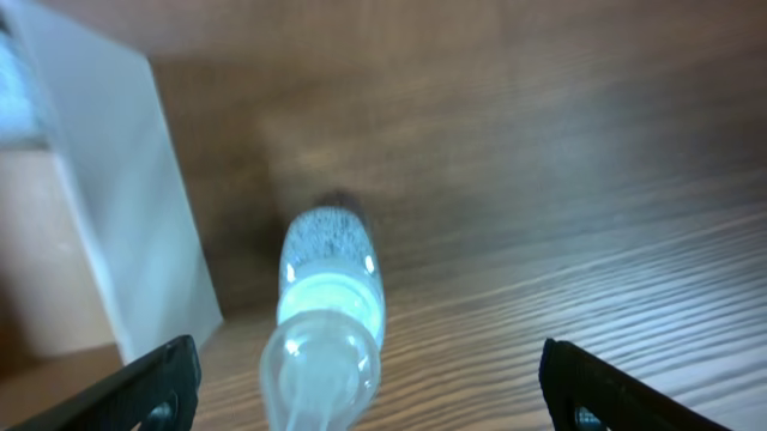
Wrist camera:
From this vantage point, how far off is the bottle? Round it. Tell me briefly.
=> Around 13 cm.
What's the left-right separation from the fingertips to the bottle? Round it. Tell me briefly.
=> About 2 cm left.
